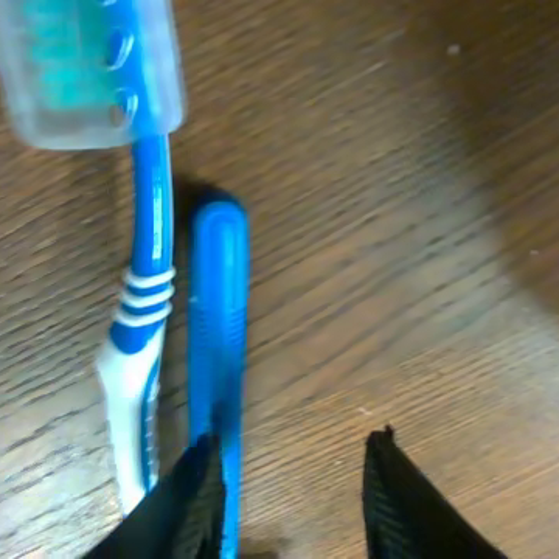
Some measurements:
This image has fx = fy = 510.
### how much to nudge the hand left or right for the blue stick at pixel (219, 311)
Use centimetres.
left by 1.4 centimetres

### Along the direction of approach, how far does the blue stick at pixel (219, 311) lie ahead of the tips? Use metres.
0.014 metres

